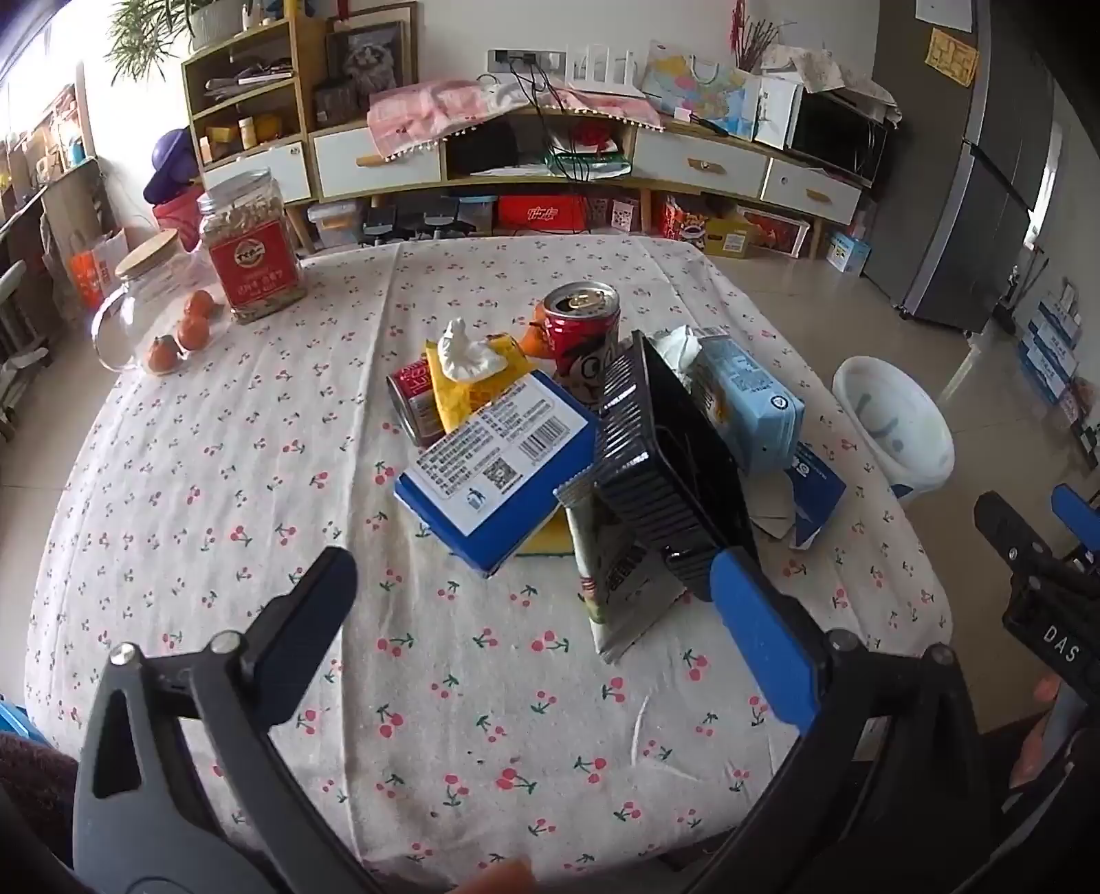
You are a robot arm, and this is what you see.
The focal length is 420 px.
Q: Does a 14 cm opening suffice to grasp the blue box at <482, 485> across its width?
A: yes
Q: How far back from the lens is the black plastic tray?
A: around 14.1 cm
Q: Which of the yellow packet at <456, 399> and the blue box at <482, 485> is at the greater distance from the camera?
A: the yellow packet
